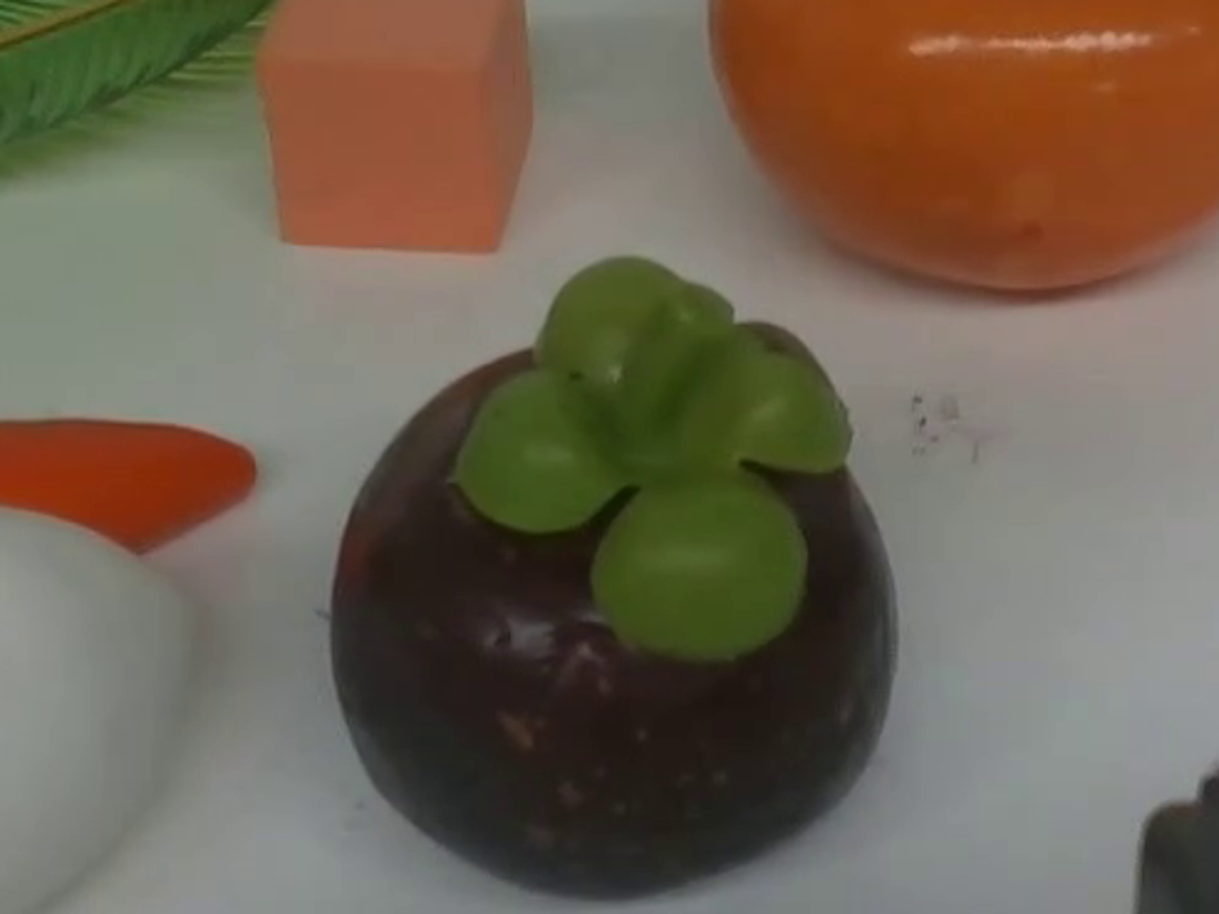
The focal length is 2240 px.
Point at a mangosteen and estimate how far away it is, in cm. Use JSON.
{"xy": [615, 590], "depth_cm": 22.2}
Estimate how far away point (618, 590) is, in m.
0.22
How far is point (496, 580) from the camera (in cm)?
22.9
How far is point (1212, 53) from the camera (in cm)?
29.3
